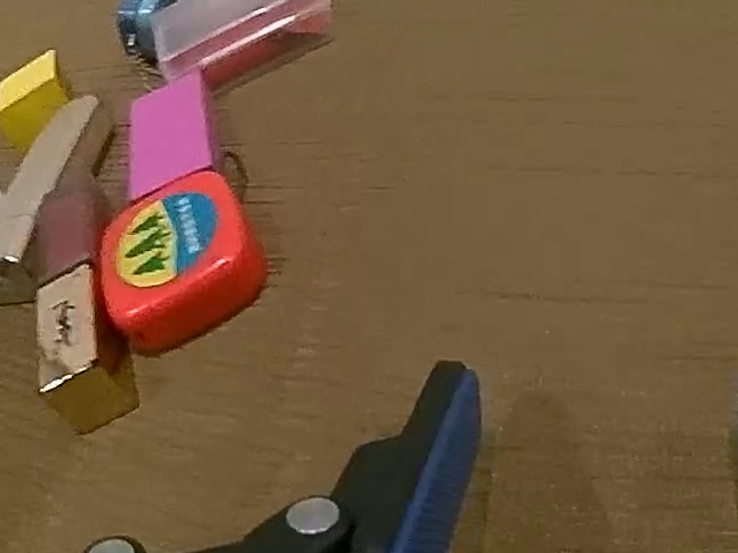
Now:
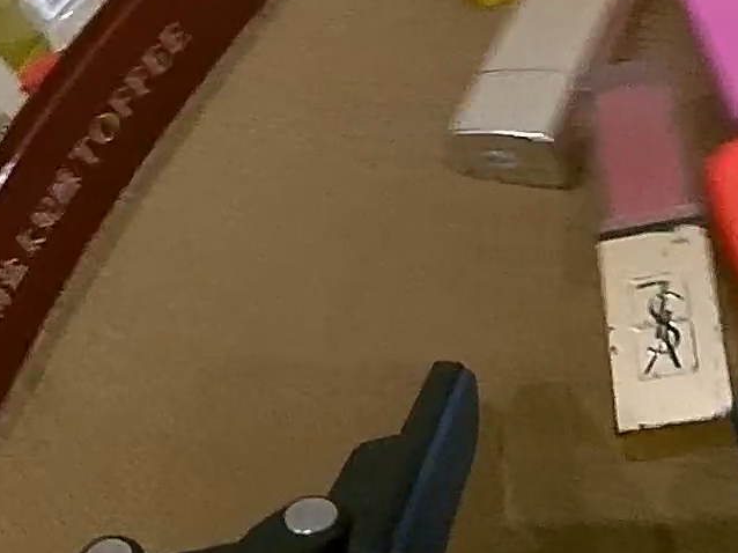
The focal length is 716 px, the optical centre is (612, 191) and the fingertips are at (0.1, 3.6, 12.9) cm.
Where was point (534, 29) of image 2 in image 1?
[25, 179]
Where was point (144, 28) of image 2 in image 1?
out of view
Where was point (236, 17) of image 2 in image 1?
out of view
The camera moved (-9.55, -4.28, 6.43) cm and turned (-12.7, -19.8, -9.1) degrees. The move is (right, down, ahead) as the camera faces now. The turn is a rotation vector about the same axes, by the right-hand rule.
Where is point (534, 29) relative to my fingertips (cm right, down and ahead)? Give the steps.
In image 1: (25, 179)
Lens distortion: too large to triangulate
Estimated depth: about 16.9 cm
Right of the camera = (x - centre x) * depth / focal length = (534 - 612) * 16.9 / 716 = -1.8 cm
Down from the camera = (y - centre y) * depth / focal length = (29 - 191) * 16.9 / 716 = -3.8 cm
Offset = (right, down, depth) - fingertips = (-1.8, -3.8, 16.9) - (0.1, 3.6, 12.9) = (-1.9, -7.4, 4.0) cm
Would closing now pinch that exact spot? no
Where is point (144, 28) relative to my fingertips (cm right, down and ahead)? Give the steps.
In image 1: out of view, so can't triangulate
Estimated depth: about 19.2 cm
Right of the camera: about -15.2 cm
Down from the camera: about -5.3 cm
Offset = (right, down, depth) - fingertips = (-15.2, -5.3, 19.2) - (0.1, 3.6, 12.9) = (-15.3, -8.9, 6.3) cm
Would closing now pinch that exact spot? no
